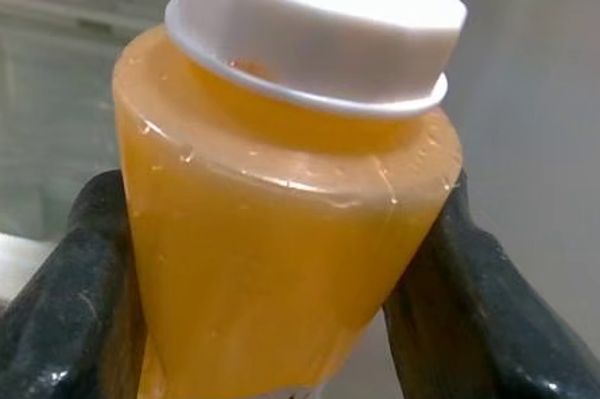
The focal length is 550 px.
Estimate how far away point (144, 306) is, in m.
0.08
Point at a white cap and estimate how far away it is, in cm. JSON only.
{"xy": [344, 33], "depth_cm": 5.6}
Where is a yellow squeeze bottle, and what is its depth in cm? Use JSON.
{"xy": [293, 159], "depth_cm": 5.9}
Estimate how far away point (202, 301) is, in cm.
7.0
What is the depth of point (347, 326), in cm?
7.7
